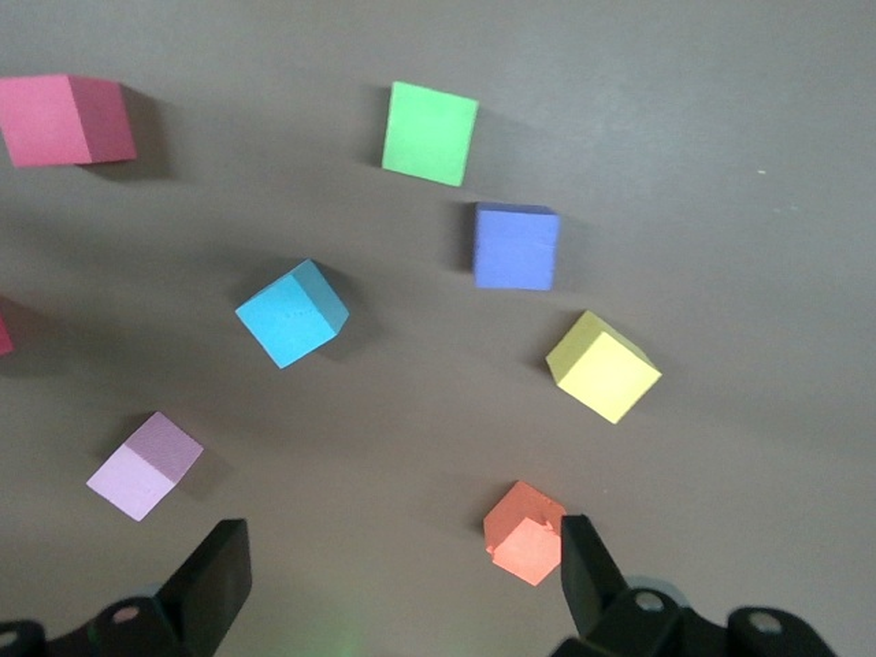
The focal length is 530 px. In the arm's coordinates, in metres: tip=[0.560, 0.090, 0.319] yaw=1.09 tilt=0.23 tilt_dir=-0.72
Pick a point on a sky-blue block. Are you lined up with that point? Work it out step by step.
Sky-blue block: pixel (296, 314)
Where the gripper would land: (444, 276)
Error right in the image: about -0.117 m
Error up in the image: about -0.016 m
Image right, in the arm's axes = (cos(yaw), sin(yaw)) = (cos(1.09), sin(1.09)) = (0.462, 0.887)
Image up, in the arm's axes = (-sin(yaw), cos(yaw)) = (-0.887, 0.462)
Move = error right * image right + error up * image up = -0.117 * (0.462, 0.887) + (-0.016) * (-0.887, 0.462) = (-0.040, -0.111) m
Goal = tip + move = (0.560, 0.090) + (-0.040, -0.111) = (0.520, -0.021) m
Distance to move = sqrt((-0.040)^2 + (-0.111)^2) = 0.118 m
Lined up (within 0.02 m)? 0.118 >= 0.02, so no
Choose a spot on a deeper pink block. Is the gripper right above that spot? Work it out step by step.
Deeper pink block: pixel (159, 452)
Where the gripper would land: (444, 276)
Error right in the image: about -0.263 m
Error up in the image: about -0.154 m
Image right, in the arm's axes = (cos(yaw), sin(yaw)) = (cos(1.09), sin(1.09)) = (0.462, 0.887)
Image up, in the arm's axes = (-sin(yaw), cos(yaw)) = (-0.887, 0.462)
Move = error right * image right + error up * image up = -0.263 * (0.462, 0.887) + (-0.154) * (-0.887, 0.462) = (0.015, -0.304) m
Goal = tip + move = (0.560, 0.090) + (0.015, -0.304) = (0.575, -0.214) m
Distance to move = sqrt(0.015^2 + (-0.304)^2) = 0.304 m
Lined up (within 0.02 m)? 0.304 >= 0.02, so no
